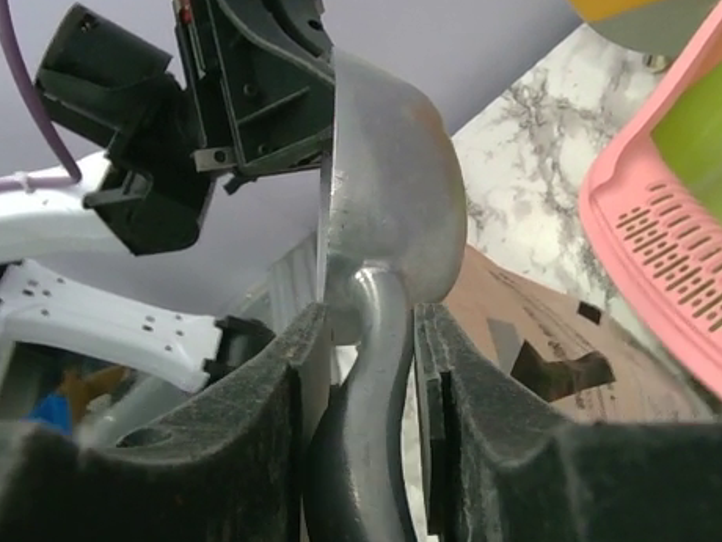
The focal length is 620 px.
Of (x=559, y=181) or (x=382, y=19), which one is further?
(x=382, y=19)

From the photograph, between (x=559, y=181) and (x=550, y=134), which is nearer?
(x=559, y=181)

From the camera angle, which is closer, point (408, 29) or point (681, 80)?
point (681, 80)

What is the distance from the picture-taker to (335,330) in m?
0.159

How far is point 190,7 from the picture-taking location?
0.291 m

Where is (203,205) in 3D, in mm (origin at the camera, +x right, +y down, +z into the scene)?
(-105, -44, 417)

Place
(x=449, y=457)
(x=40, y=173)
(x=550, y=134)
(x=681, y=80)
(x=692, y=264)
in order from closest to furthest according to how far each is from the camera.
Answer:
(x=449, y=457) < (x=692, y=264) < (x=681, y=80) < (x=40, y=173) < (x=550, y=134)

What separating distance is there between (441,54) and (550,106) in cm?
15.9

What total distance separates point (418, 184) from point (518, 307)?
0.149 metres

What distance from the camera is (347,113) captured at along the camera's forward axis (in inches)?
6.61

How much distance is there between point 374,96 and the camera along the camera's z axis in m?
0.176

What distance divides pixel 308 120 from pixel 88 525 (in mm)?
242

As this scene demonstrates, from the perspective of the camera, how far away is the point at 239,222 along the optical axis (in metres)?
0.884

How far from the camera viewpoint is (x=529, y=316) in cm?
29.6

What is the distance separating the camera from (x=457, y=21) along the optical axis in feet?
2.410

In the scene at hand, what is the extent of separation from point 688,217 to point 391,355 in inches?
13.69

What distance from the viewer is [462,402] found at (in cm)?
8.7

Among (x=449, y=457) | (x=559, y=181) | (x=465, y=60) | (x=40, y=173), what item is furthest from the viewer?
(x=465, y=60)

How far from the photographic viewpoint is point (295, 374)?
102 millimetres

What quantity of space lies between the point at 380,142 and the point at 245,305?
804 mm

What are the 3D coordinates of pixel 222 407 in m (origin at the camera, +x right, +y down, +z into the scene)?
(-0.019, 0.019, 0.088)

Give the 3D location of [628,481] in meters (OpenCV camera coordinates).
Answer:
(0.014, 0.011, 0.032)

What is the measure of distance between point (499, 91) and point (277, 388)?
2.563 ft
